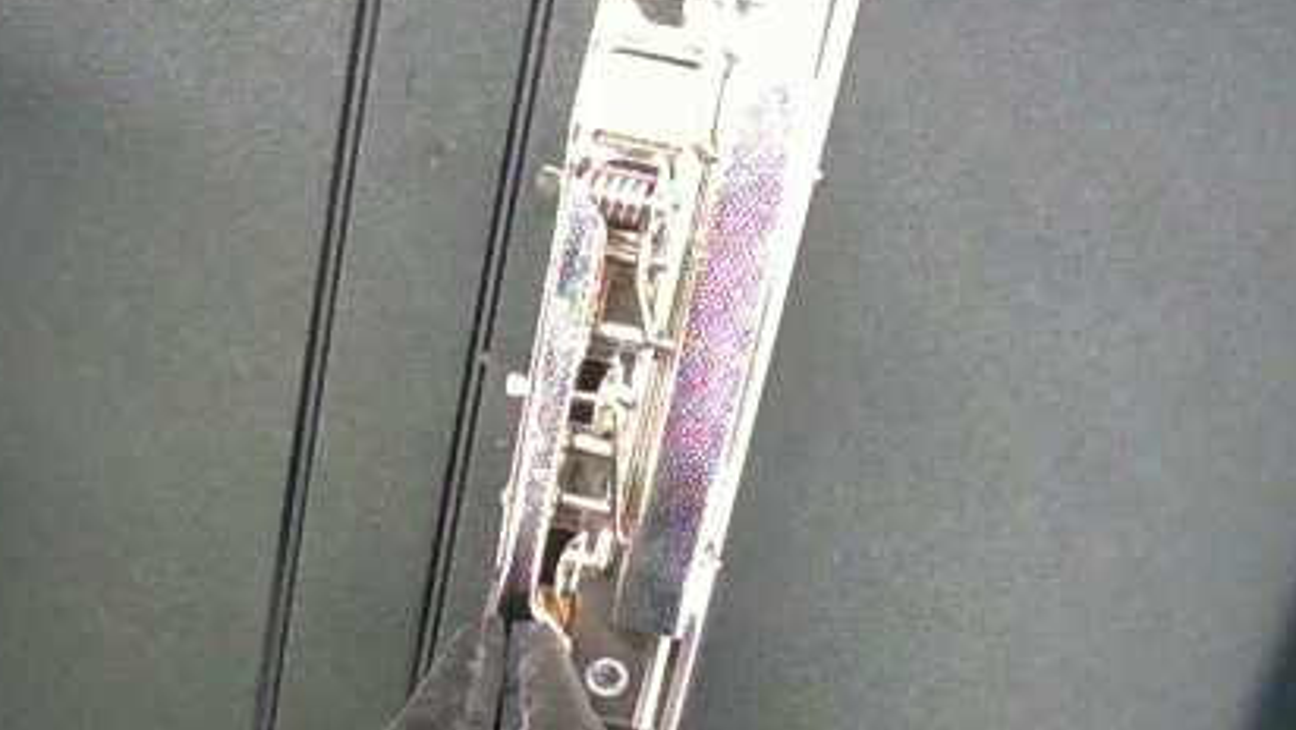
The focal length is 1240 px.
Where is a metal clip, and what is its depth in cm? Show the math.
Pixel: (728, 11)
Edges: (544, 286), (771, 340)
Span in pixels = sqrt((771 - 544)**2 + (340 - 286)**2) = 233 px
Physical span ~ 2.7 cm
Distance from the camera = focal length * physical span / span in pixels = 1240 * 2.7 / 233 = 14.4 cm
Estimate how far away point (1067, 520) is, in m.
0.153
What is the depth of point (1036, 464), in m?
0.150
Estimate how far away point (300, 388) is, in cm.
15.0
